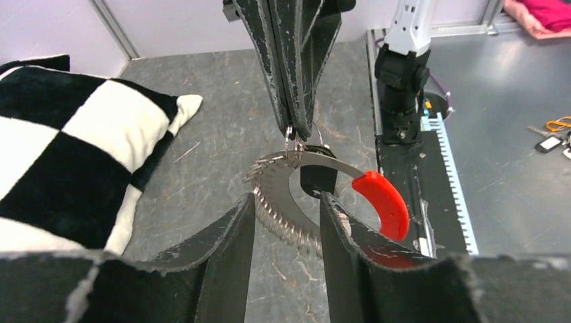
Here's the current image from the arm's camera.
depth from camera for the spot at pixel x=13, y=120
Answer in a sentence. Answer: The camera sees the spot at pixel x=13, y=120 at a depth of 44.3 cm.
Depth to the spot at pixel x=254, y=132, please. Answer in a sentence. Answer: The range from the camera to the spot at pixel x=254, y=132 is 62.9 cm.
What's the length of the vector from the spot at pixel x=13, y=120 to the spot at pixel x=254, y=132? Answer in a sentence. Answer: The spot at pixel x=254, y=132 lies at a distance from the spot at pixel x=13, y=120 of about 39.5 cm.
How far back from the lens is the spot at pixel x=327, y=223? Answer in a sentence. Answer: The camera sees the spot at pixel x=327, y=223 at a depth of 12.2 cm.
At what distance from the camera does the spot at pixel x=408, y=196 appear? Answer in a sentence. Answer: Looking through the camera, the spot at pixel x=408, y=196 is about 48.7 cm away.
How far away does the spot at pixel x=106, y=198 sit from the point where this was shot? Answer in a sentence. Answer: In this image, the depth of the spot at pixel x=106, y=198 is roughly 47.4 cm.
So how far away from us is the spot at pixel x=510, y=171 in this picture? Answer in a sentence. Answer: The spot at pixel x=510, y=171 lies at roughly 48.4 cm from the camera.
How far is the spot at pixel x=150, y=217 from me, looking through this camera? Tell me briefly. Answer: The depth of the spot at pixel x=150, y=217 is 53.7 cm.
